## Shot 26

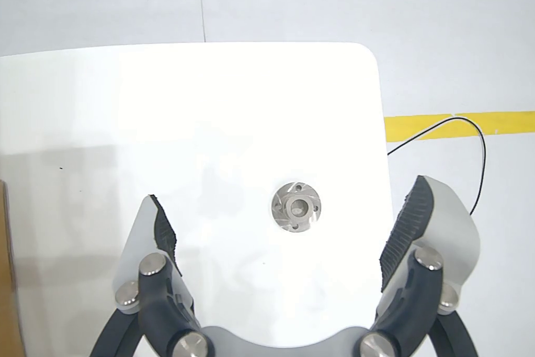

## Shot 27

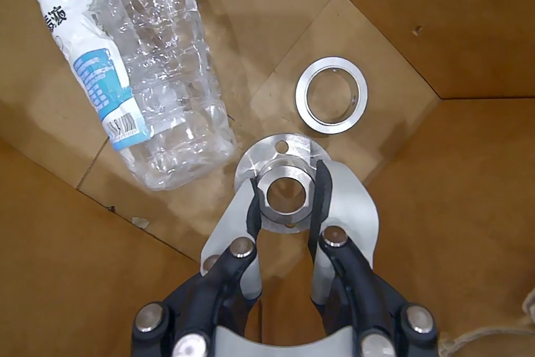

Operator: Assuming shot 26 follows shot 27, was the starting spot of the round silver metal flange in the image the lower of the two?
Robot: no
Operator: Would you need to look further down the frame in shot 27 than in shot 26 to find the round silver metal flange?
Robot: no
